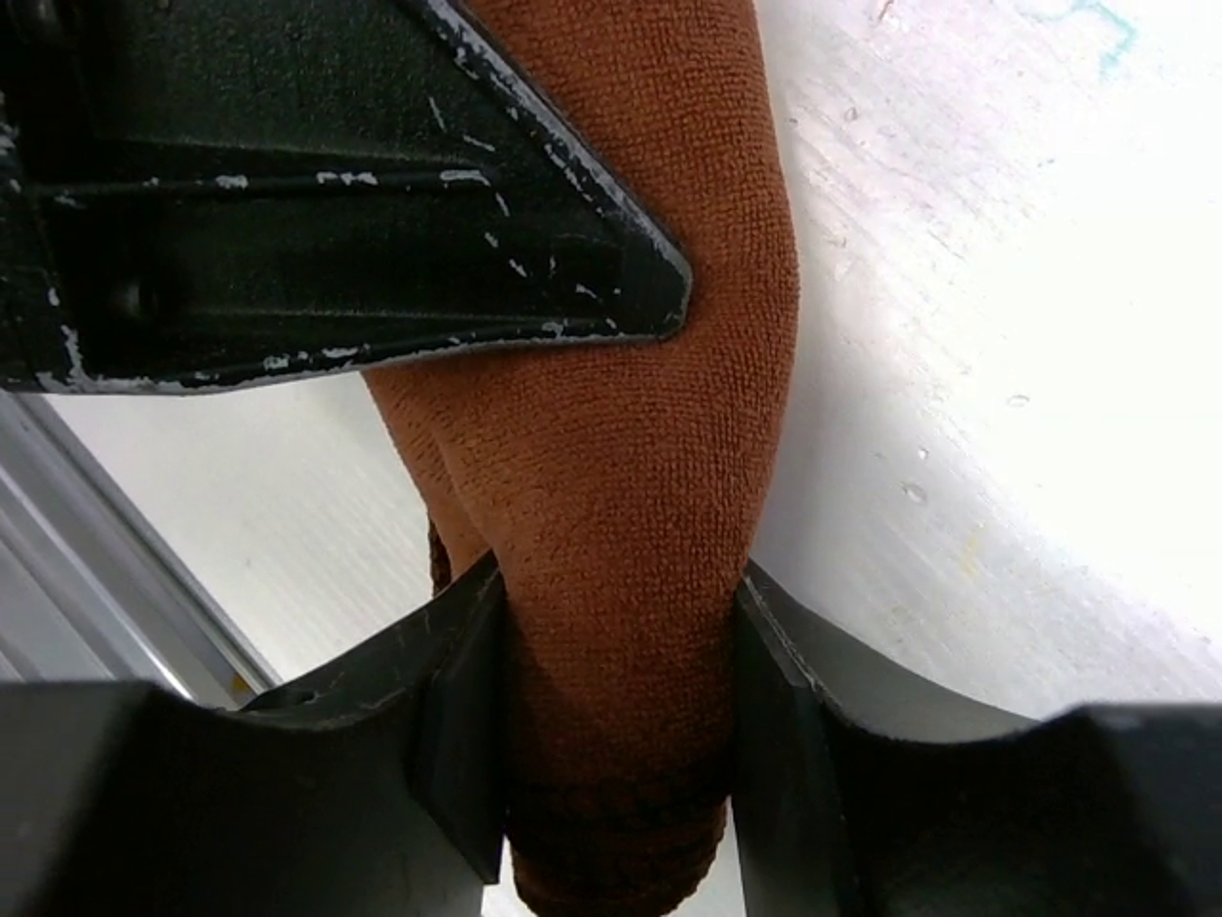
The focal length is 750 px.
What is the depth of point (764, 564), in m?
0.156
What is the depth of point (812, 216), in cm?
14.6
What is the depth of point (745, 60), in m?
0.122
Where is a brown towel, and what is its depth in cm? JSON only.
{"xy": [608, 469], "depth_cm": 11.2}
